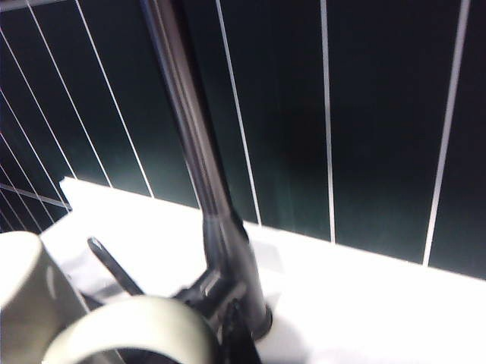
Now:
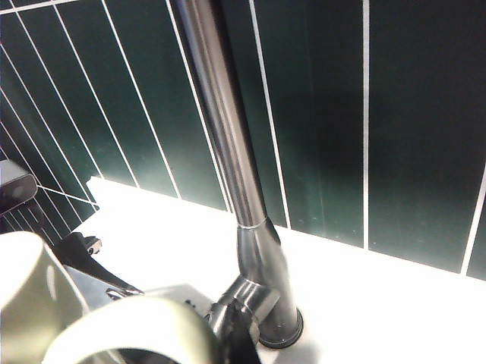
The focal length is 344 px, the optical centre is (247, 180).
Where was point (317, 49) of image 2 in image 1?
[279, 48]
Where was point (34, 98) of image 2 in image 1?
[9, 101]
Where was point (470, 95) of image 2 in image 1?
[418, 91]
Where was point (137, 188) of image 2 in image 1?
[111, 188]
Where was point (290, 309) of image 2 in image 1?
[258, 303]
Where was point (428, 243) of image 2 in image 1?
[389, 236]
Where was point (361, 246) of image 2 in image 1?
[329, 240]
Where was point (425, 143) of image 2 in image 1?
[381, 138]
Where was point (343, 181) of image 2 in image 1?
[309, 177]
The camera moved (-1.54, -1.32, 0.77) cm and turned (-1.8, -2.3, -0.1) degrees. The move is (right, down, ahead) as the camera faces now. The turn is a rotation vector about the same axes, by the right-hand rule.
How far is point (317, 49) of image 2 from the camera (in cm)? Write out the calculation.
Match in image 1: (279, 48)
Lens distortion: small
Corrected for the turn = (279, 48) rotated by (1.8, 2.3, 0.1) degrees = (294, 35)
Parallax in x = 294 − 317 = -23 px
Pixels from centre = 294 − 247 = 47 px
Depth = (focal length × move right − pixels from centre × move ahead) ÷ parallax = (344 × (-1.54) − 47 × 0.77) ÷ (-23) = (-529.76 − 36.19) ÷ (-23) = -565.95 ÷ (-23) = 24.6 cm
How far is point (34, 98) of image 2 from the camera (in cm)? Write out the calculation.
Match in image 1: (9, 101)
Lens distortion: small
Corrected for the turn = (9, 101) rotated by (1.8, 2.3, 0.1) degrees = (27, 91)
Parallax in x = 27 − 34 = -7 px, too small to triangulate
Estimated depth ≈ 52.5 cm
